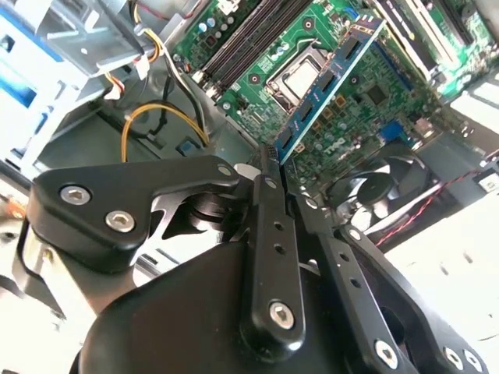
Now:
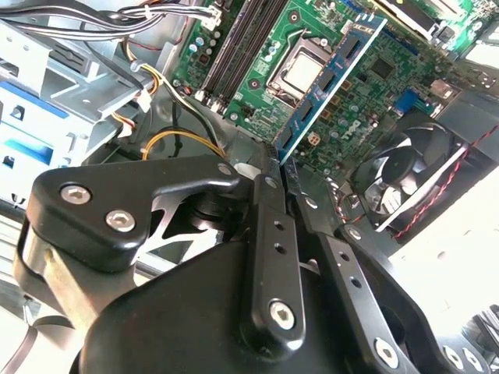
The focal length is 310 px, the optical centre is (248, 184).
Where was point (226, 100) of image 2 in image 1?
[223, 87]
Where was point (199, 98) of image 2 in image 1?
[197, 79]
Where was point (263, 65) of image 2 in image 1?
[267, 62]
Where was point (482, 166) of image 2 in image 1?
[448, 206]
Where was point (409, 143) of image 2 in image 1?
[388, 171]
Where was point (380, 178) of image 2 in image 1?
[354, 197]
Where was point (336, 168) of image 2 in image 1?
[312, 179]
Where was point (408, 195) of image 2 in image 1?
[379, 219]
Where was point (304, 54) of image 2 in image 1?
[309, 62]
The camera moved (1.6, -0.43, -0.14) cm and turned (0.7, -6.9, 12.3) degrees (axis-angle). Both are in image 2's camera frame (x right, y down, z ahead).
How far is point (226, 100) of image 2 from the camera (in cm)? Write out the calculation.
Same point in image 1: (223, 87)
Lens distortion: small
With the camera's turn undone = (223, 87) rotated by (-0.7, 6.9, -12.3) degrees = (241, 95)
Parallax in x = 241 - 226 = 15 px
Pixels from centre = 241 - 248 = -7 px
Depth = (focal length * move right - pixels from centre * move ahead) / parallax = (310 * 1.6 - (-7) * (-0.14)) / 15 = (496 - 0.98) / 15 = 495.02 / 15 = 33.0 cm
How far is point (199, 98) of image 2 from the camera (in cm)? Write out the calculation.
Same point in image 1: (197, 79)
Lens distortion: small
With the camera's turn undone = (197, 79) rotated by (-0.7, 6.9, -12.3) degrees = (214, 94)
Parallax in x = 214 - 199 = 15 px
Pixels from centre = 214 - 248 = -34 px
Depth = (focal length * move right - pixels from centre * move ahead) / parallax = (310 * 1.6 - (-34) * (-0.14)) / 15 = (496 - 4.76) / 15 = 491.24 / 15 = 32.7 cm
